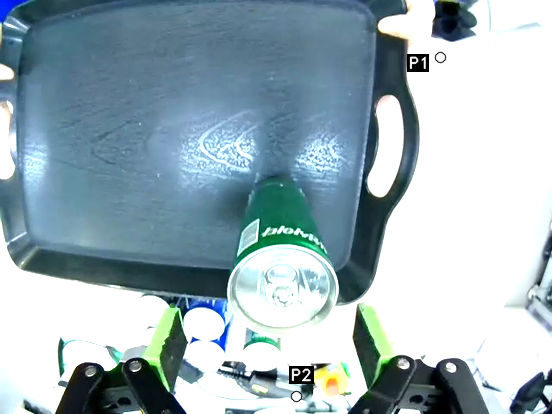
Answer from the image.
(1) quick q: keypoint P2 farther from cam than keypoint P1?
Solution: Yes.
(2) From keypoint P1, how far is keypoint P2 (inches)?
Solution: 32.4 inches or so.
